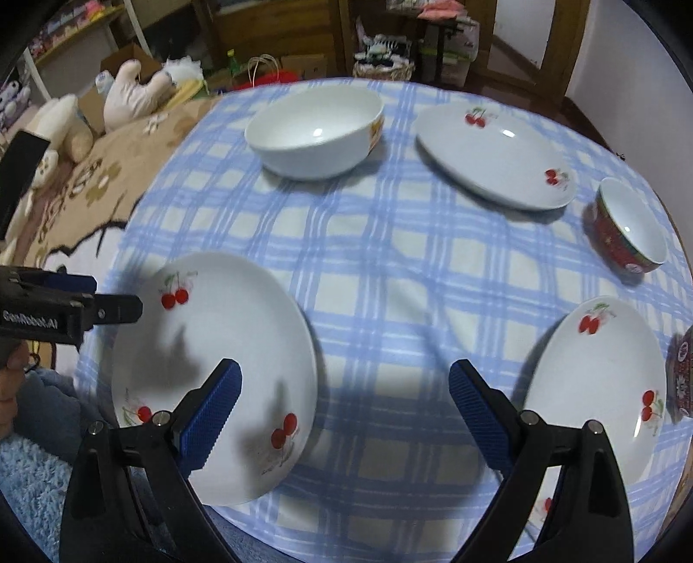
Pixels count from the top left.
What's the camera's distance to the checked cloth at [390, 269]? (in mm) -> 188 mm.
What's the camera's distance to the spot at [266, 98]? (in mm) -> 336 mm.
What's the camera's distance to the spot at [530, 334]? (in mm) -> 160 mm.
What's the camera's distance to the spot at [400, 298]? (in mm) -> 180 mm.
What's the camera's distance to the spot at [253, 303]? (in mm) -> 185 mm.
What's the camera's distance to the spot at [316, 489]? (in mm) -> 135 mm.
